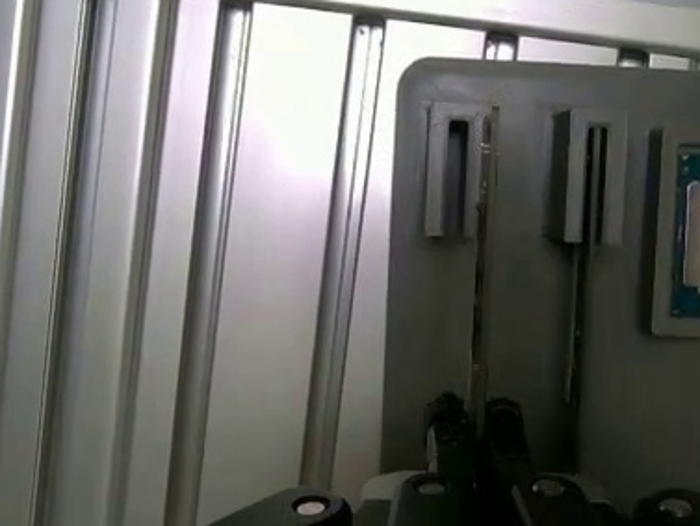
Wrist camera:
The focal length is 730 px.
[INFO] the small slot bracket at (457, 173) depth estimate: 0.20 metres.
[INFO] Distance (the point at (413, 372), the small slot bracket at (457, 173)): 0.06 metres.
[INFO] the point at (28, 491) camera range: 0.23 metres.
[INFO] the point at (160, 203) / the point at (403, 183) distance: 0.07 metres.
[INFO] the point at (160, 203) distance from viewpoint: 0.22 metres.
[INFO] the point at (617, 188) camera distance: 0.19 metres.
